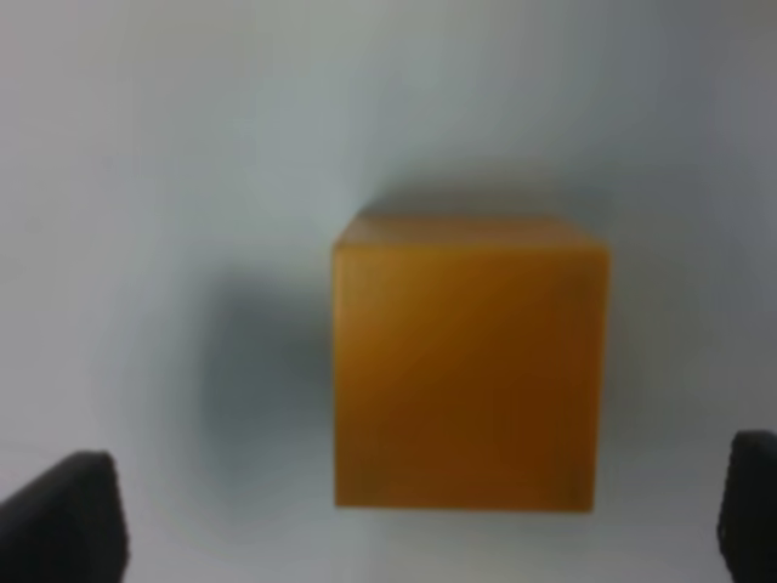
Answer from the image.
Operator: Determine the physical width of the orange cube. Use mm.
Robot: 39 mm.
